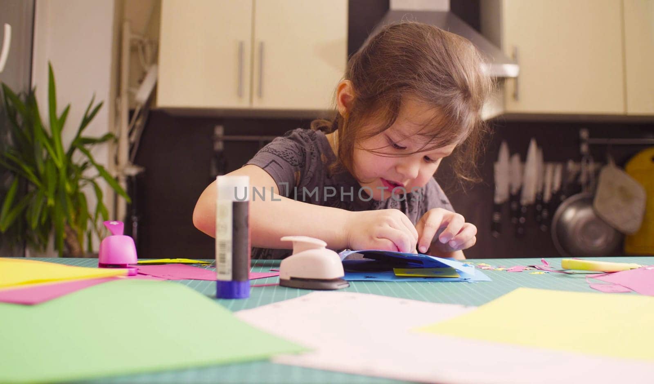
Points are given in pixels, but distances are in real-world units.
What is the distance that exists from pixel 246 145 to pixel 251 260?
1294 mm

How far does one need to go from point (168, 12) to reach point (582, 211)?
77.5 inches

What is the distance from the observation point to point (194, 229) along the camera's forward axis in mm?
2219

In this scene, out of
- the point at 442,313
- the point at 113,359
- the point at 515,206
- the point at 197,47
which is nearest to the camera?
the point at 113,359

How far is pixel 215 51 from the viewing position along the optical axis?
1.89 m

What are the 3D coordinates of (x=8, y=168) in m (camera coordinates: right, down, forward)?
(-1.18, -0.09, 1.79)

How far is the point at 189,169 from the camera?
2215 mm

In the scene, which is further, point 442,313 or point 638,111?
point 638,111

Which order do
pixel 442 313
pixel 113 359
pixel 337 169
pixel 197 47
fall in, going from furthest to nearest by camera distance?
pixel 197 47, pixel 337 169, pixel 442 313, pixel 113 359

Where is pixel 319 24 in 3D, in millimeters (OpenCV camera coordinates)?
(-30, -663, 1910)

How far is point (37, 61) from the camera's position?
204 centimetres

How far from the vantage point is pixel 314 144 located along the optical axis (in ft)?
3.84

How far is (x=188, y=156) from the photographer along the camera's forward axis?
7.27 ft

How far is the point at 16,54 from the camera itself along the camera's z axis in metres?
1.97

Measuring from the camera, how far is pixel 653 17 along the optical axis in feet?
6.51

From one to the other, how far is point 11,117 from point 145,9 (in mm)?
771

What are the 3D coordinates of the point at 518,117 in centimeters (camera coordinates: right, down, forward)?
(85, -33, 215)

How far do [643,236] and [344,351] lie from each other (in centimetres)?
232

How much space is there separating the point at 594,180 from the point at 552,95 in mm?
551

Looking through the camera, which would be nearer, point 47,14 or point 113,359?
point 113,359

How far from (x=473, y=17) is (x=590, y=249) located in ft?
3.83

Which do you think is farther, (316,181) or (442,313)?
(316,181)

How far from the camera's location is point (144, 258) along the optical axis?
7.03ft
